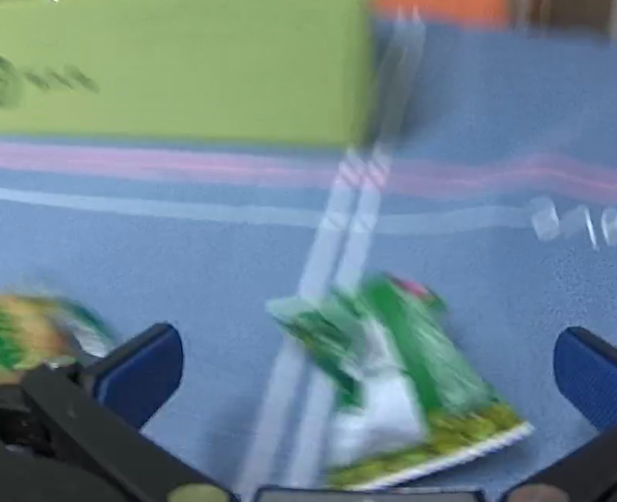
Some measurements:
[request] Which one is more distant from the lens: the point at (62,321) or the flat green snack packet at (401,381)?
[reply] point at (62,321)
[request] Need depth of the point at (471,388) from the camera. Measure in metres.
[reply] 0.164
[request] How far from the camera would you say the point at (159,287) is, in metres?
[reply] 0.233
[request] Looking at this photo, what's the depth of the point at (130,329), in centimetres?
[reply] 21.5
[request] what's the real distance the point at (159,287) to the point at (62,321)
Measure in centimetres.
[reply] 4.6
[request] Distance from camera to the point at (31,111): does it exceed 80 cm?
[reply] No.
